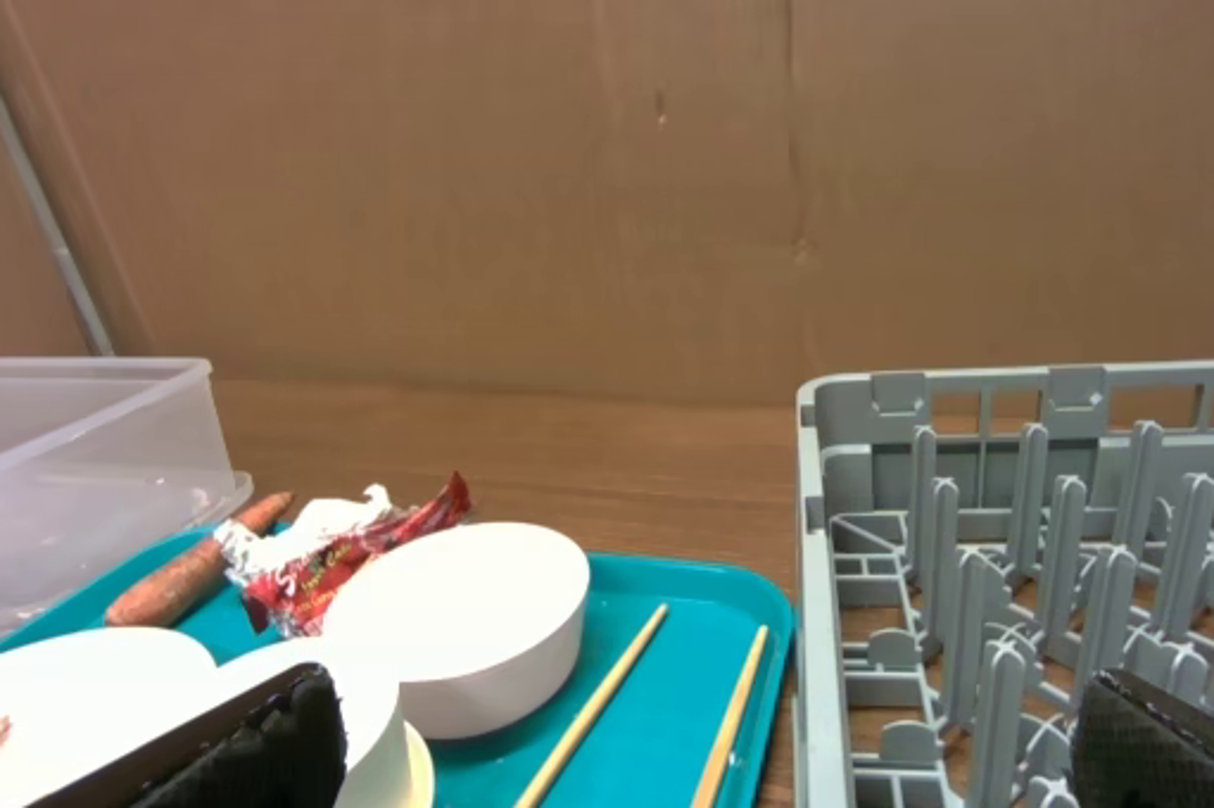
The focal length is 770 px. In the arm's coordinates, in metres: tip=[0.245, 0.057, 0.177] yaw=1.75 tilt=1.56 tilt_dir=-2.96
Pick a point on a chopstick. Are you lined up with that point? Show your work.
Chopstick: at (609, 685)
Spot straight below the gripper: below the image
Error right in the image ≈ -0.060 m
Error up in the image ≈ 0.202 m
Image right, in the arm's axes = (cos(yaw), sin(yaw)) = (cos(1.75), sin(1.75)) = (-0.178, 0.984)
Image up, in the arm's axes = (-sin(yaw), cos(yaw)) = (-0.984, -0.178)
Move = error right × image right + error up × image up = -0.060 × (-0.178, 0.984) + 0.202 × (-0.984, -0.178) = (-0.188, -0.095) m
Goal = tip + move = (0.245, 0.057) + (-0.188, -0.095) = (0.057, -0.038) m
Distance to move = √((-0.188)² + (-0.095)²) = 0.211 m
Lined up (within 0.02 m)? 0.211 ≥ 0.02, so no
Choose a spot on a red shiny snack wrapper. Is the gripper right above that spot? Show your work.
Red shiny snack wrapper: at (288, 597)
Spot straight below the gripper: below the image
Error right in the image ≈ -0.229 m
Error up in the image ≈ 0.248 m
Image right, in the arm's axes = (cos(yaw), sin(yaw)) = (cos(1.75), sin(1.75)) = (-0.178, 0.984)
Image up, in the arm's axes = (-sin(yaw), cos(yaw)) = (-0.984, -0.178)
Move = error right × image right + error up × image up = -0.229 × (-0.178, 0.984) + 0.248 × (-0.984, -0.178) = (-0.203, -0.269) m
Goal = tip + move = (0.245, 0.057) + (-0.203, -0.269) = (0.042, -0.212) m
Distance to move = √((-0.203)² + (-0.269)²) = 0.337 m
Lined up (within 0.02 m)? 0.337 ≥ 0.02, so no
